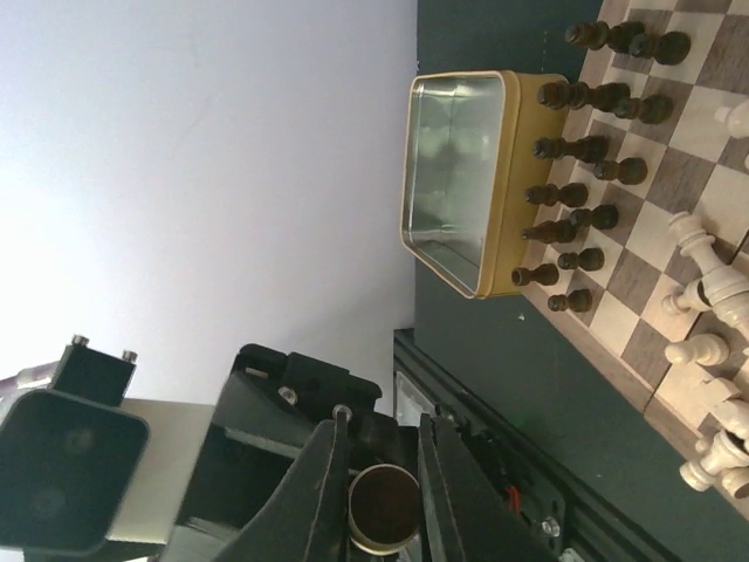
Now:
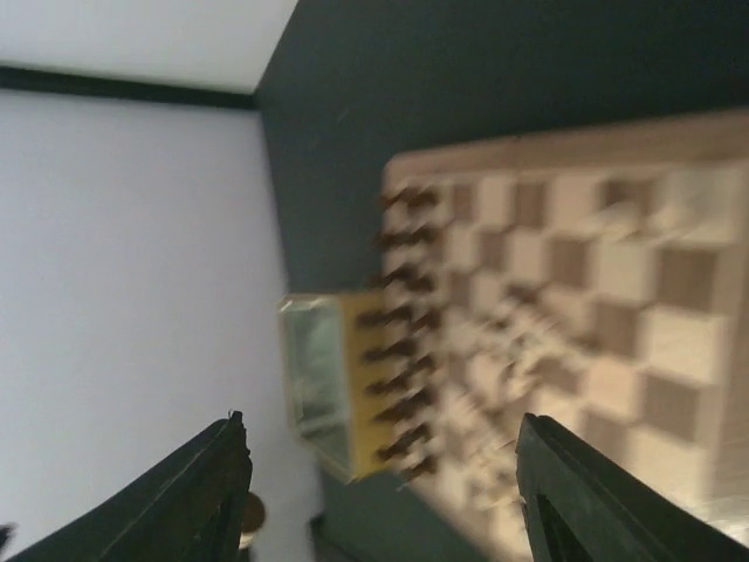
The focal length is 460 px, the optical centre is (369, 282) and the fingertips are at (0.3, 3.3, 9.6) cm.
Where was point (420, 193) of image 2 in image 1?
out of view
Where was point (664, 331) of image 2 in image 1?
out of view
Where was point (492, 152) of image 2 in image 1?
out of view
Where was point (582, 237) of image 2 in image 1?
out of view
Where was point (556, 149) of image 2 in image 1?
out of view
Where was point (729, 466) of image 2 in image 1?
out of view
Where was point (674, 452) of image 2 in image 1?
out of view
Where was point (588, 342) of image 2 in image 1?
out of view
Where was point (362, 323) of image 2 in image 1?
[545, 100]
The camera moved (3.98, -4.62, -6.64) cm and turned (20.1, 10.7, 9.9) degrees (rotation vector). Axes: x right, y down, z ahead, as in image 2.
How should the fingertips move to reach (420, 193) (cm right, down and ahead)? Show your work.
Match in image 1: out of view, so can't triangulate
Estimated depth ≈ 34.0 cm
Right of the camera = (x - centre x) × depth / focal length = (420 - 369) × 34.0 / 460 = 3.8 cm
Down from the camera = (y - centre y) × depth / focal length = (193 - 282) × 34.0 / 460 = -6.6 cm
From the fingertips = (right, down, depth) - fingertips = (3.8, -6.6, 34.0) - (0.3, 3.3, 9.6) = (3.5, -9.9, 24.4) cm
Would the fingertips close on that exact spot? no
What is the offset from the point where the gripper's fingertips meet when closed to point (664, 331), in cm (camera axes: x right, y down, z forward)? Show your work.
Match in image 1: out of view, so can't triangulate
Estimated depth ≈ 21.1 cm
Right of the camera ≈ 13.7 cm
Down from the camera ≈ 2.3 cm
From the fingertips = (right, down, depth) - fingertips = (13.7, 2.3, 21.1) - (0.3, 3.3, 9.6) = (13.4, -1.0, 11.5) cm
Would the fingertips close on that exact spot? no
